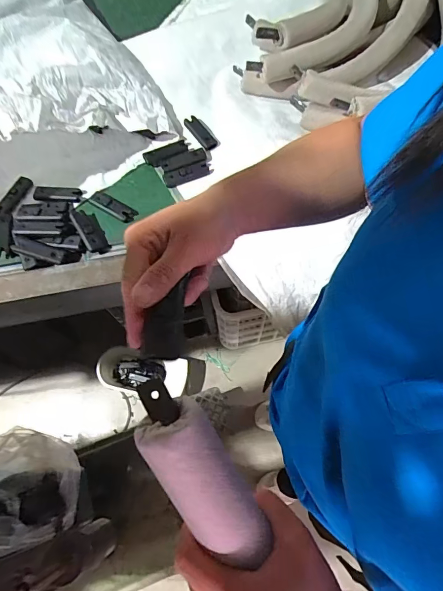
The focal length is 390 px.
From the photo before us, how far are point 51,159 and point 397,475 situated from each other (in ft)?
2.389

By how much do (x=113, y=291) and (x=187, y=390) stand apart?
2.716 feet

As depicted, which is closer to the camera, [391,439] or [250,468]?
[391,439]

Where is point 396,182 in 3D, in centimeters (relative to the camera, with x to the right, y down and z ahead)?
(10.5, -6.7, 23.0)

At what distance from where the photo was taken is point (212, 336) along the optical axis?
4.730 ft

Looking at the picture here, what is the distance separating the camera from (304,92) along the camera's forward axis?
0.673 m

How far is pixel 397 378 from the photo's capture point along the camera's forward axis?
217 millimetres

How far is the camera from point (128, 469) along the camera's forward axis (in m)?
1.168

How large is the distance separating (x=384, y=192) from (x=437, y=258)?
0.061 meters

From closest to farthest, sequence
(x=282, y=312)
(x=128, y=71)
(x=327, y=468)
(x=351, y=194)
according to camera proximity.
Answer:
(x=327, y=468), (x=351, y=194), (x=282, y=312), (x=128, y=71)

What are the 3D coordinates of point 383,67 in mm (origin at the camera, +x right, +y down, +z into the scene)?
(305, -431, 729)

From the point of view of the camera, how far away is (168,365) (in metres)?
1.263

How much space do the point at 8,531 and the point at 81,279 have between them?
0.339 metres

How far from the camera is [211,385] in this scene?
1.362m

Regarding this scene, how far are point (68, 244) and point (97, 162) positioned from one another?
199 mm

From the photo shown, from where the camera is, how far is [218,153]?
698mm

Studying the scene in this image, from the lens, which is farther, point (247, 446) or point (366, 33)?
point (247, 446)

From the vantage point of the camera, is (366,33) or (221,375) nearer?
(366,33)

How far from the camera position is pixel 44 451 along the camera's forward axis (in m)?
0.499

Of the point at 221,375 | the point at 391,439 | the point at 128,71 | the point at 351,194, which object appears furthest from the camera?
the point at 221,375

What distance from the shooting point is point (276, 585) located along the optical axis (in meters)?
0.231

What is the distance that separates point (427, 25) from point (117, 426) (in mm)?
1368

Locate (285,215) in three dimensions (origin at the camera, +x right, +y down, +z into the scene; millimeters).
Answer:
(63, -79, 378)
